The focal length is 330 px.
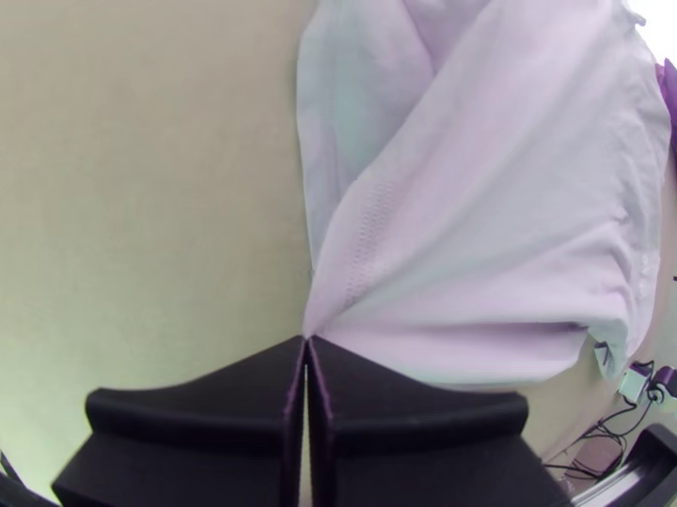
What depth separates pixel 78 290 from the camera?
0.422ft

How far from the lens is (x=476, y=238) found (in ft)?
0.586

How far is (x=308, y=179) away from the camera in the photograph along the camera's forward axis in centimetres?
15.7

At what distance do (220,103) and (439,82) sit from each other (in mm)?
117

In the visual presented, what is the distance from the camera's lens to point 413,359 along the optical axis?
185 mm

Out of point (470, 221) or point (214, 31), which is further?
point (470, 221)

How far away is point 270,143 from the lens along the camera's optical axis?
147mm

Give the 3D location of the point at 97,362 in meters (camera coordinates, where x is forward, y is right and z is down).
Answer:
(0.138, -0.135, 0.062)

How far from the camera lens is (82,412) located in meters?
0.139

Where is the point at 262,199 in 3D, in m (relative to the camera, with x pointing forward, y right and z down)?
(0.152, -0.036, -0.026)

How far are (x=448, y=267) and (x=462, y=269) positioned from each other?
0.034 feet

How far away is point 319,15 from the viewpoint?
13.9 centimetres

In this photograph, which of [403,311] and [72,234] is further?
[403,311]

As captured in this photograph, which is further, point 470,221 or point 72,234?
point 470,221

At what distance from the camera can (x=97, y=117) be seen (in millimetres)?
116

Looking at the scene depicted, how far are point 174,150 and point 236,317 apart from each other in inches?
3.55

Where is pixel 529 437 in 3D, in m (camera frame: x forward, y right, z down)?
(0.304, 0.245, 0.223)

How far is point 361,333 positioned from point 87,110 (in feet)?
0.617

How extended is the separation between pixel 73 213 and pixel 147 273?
0.052 metres

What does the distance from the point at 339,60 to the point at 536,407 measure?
1.243 ft

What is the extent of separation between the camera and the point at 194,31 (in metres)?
0.122
